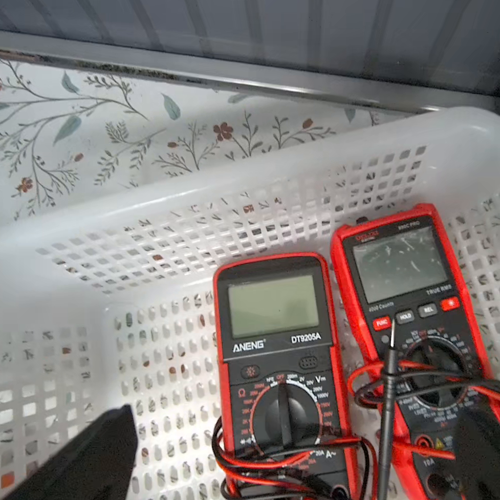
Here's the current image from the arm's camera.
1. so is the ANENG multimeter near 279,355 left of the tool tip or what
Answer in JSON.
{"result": true}
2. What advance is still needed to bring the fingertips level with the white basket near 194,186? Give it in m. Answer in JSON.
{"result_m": 0.129}
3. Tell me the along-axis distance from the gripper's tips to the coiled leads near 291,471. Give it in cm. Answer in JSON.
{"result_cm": 7.0}
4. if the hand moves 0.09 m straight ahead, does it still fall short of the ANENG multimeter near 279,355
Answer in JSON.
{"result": true}
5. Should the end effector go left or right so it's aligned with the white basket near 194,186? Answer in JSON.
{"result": "left"}
